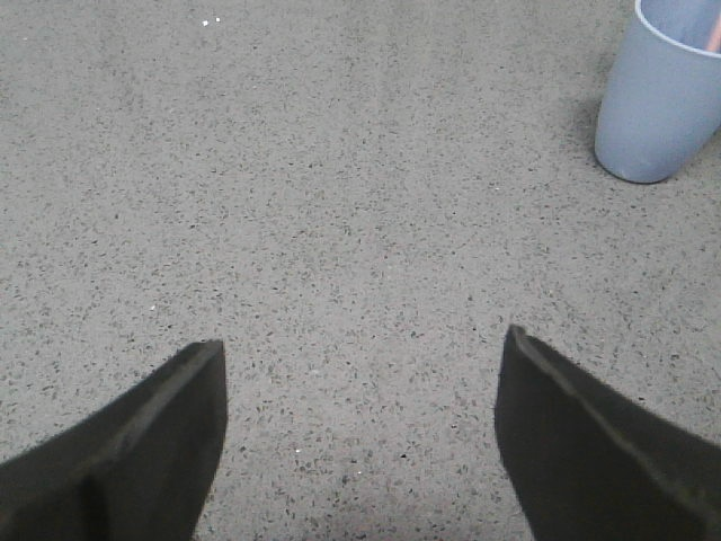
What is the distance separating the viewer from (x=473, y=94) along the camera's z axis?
42.8 centimetres

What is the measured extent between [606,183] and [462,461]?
216mm

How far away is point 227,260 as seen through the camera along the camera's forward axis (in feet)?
1.069

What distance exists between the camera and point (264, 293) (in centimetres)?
31.3

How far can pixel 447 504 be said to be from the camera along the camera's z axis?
246 millimetres

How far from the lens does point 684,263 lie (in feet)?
1.089

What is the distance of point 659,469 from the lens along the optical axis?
0.069 m

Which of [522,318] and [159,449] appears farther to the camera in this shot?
[522,318]

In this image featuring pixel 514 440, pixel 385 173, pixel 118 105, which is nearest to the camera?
pixel 514 440

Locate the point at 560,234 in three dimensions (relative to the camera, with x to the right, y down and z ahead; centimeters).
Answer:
(12.3, -0.6, 34.3)

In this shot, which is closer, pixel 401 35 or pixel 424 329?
pixel 424 329

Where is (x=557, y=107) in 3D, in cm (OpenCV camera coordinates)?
(14.8, -10.4, 42.1)

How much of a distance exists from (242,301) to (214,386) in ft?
0.675

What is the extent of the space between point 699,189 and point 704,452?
35.3cm

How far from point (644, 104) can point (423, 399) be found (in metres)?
0.214

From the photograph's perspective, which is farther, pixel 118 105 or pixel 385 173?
pixel 118 105

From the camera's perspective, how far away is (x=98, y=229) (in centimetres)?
33.9

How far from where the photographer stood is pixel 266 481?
251mm

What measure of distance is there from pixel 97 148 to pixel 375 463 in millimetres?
282

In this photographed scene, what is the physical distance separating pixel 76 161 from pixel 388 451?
28.0 centimetres

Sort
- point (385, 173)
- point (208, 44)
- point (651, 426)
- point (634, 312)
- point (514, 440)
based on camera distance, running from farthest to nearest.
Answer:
point (208, 44) → point (385, 173) → point (634, 312) → point (514, 440) → point (651, 426)

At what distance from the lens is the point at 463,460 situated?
0.847 ft

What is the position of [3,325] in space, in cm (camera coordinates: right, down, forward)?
(-19.1, 4.3, 29.8)
